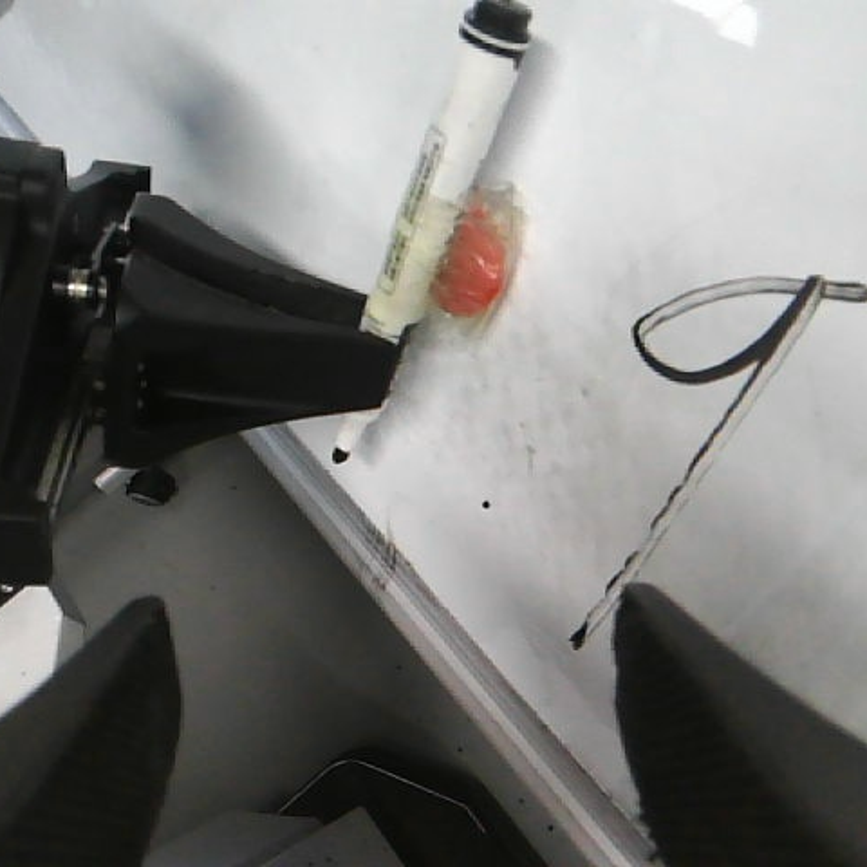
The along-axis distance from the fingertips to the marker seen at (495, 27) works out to 10.3 cm.
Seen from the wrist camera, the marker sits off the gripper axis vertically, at 8.1 cm up.
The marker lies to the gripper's right.
